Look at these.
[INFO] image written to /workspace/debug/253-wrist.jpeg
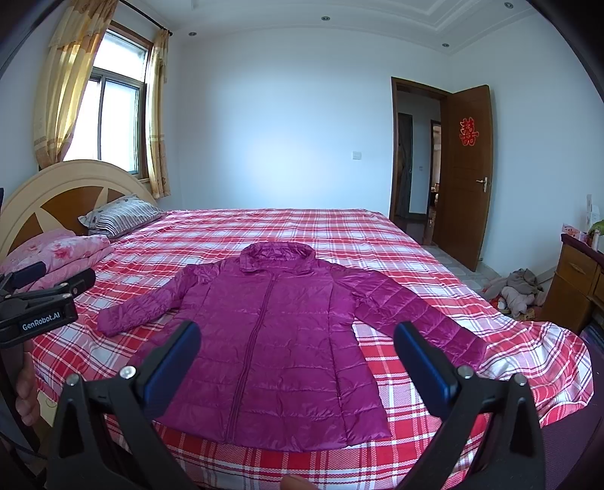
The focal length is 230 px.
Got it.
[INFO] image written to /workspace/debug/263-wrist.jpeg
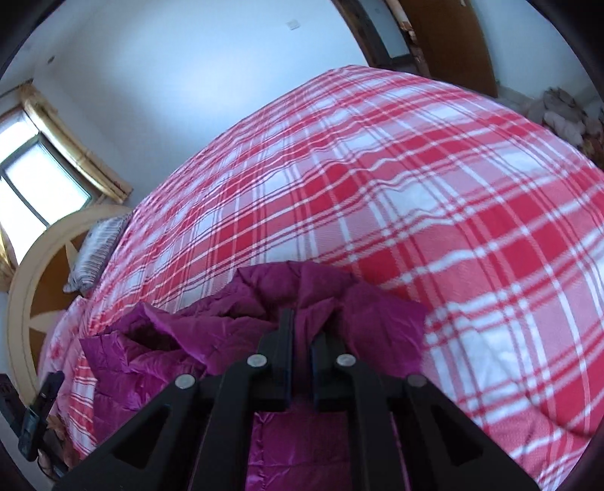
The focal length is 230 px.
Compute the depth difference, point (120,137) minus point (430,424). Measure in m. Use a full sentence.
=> Point (120,137) sits deeper in the scene than point (430,424), by 1.27m.
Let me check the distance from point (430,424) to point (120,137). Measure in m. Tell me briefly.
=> Straight-line distance, point (430,424) to point (120,137): 2.15m.
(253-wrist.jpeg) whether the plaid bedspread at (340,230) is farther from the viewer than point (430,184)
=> No
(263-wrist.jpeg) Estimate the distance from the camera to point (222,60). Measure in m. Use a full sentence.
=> The depth of point (222,60) is 1.10m.
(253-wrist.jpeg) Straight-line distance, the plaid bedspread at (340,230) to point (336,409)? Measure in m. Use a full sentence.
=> The real-world distance between the plaid bedspread at (340,230) and point (336,409) is approximately 0.92m.
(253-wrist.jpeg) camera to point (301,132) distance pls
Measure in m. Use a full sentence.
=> The distance from the camera to point (301,132) is 2.21m.
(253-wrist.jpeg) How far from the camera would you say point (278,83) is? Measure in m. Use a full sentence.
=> The distance from the camera to point (278,83) is 2.00m.
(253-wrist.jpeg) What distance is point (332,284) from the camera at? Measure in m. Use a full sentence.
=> Point (332,284) has a depth from the camera of 0.59m.
